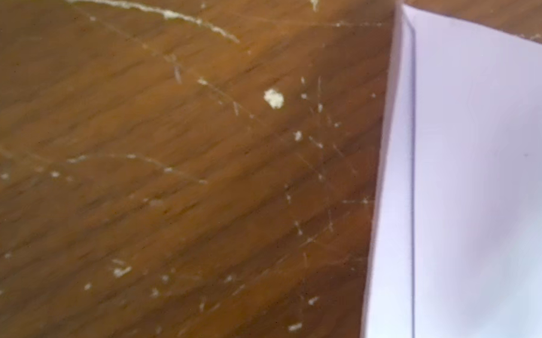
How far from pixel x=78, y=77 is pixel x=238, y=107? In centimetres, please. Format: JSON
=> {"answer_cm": 3.5}
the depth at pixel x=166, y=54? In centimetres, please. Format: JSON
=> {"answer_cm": 10.4}
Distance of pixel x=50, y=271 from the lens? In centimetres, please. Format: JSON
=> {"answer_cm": 9.9}
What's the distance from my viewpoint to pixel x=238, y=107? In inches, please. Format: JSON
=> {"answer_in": 4.1}
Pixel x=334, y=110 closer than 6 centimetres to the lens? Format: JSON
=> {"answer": false}
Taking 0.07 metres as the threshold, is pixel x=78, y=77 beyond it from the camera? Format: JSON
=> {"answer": true}
